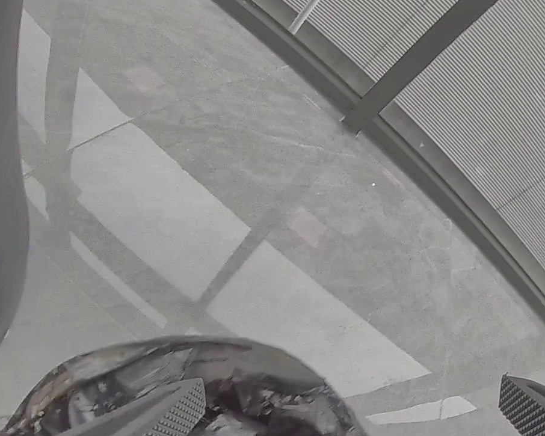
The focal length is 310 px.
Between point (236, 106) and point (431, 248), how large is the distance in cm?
65.5

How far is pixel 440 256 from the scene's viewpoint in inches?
32.21

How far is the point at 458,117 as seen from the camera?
89.1 centimetres

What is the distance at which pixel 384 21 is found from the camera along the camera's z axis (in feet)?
2.742

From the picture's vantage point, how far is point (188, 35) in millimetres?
786

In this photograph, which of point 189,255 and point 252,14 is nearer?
point 189,255

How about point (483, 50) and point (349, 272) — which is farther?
point (483, 50)

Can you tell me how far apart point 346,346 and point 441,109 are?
83.8cm

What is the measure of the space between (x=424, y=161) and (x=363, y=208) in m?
0.462

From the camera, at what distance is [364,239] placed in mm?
684

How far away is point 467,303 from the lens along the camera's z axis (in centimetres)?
75.8

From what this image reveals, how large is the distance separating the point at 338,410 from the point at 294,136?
2.261 ft

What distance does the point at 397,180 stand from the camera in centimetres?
94.7

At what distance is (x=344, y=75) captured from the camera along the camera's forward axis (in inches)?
39.58

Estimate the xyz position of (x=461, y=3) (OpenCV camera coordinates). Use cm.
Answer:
(46.8, -58.5, 62.5)

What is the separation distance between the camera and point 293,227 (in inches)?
23.53

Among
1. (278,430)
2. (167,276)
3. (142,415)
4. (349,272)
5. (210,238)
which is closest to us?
(142,415)

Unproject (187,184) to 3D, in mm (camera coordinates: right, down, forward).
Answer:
(-145, -56, 534)

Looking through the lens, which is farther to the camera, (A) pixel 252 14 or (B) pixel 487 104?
(A) pixel 252 14

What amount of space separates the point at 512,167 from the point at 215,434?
1169 millimetres

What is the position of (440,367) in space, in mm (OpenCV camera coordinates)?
(350, 329, 565)

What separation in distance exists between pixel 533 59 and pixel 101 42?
1162 millimetres

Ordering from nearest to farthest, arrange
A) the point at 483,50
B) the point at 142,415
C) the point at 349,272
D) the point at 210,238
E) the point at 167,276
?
the point at 142,415
the point at 167,276
the point at 210,238
the point at 349,272
the point at 483,50
